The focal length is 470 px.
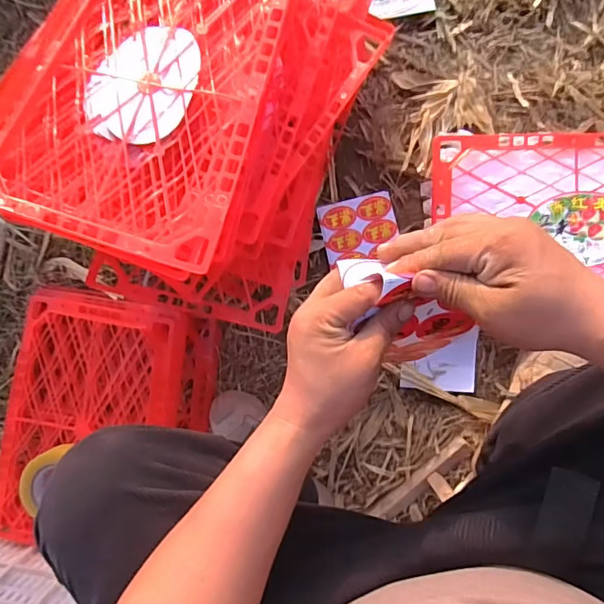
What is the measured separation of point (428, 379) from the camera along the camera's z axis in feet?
2.536

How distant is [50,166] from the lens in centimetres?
56.0

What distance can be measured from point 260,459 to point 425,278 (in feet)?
0.590

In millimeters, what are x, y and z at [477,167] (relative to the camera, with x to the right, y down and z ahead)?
(262, -197, 728)

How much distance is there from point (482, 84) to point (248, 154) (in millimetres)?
423

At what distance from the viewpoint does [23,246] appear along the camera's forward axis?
83.9cm

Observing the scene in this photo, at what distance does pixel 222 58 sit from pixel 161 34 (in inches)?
3.59

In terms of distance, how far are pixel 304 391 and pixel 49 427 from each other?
2.011ft

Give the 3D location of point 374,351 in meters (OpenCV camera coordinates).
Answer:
(0.054, 0.038, 0.351)

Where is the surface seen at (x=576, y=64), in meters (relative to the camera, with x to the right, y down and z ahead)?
(0.437, -0.373, 0.789)

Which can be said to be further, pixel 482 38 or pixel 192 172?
pixel 482 38

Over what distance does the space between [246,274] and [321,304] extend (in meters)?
0.368

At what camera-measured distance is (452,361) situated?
0.784m

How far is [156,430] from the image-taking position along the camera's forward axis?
17.44 inches

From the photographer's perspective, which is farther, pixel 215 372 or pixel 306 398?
pixel 215 372

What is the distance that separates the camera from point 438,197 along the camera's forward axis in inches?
29.05

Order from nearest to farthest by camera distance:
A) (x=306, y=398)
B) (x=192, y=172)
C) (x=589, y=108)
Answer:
(x=306, y=398)
(x=192, y=172)
(x=589, y=108)

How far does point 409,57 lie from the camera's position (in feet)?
2.672

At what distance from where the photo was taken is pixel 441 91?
77.8cm

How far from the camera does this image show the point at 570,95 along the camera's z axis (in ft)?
2.529

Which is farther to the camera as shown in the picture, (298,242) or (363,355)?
(298,242)

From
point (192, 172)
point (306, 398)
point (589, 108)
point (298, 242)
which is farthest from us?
point (589, 108)

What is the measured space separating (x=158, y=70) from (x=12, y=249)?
46.6 cm
